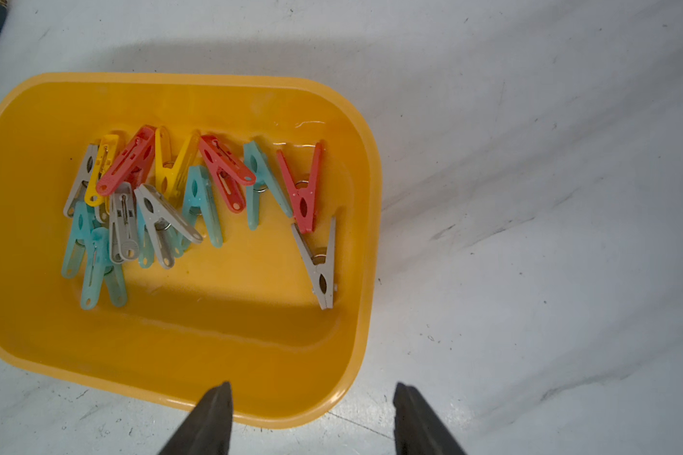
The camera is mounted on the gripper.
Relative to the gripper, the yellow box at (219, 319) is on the left.
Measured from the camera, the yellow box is 235 millimetres away.
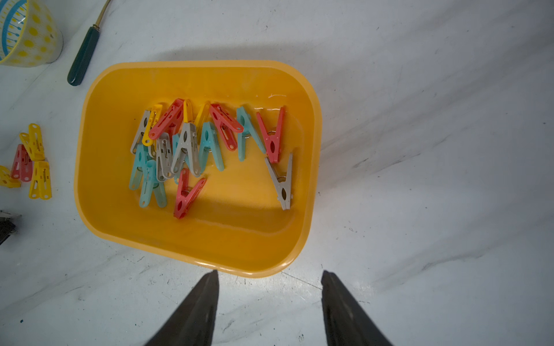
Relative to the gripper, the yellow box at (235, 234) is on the left.
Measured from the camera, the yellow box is 216 millimetres away.
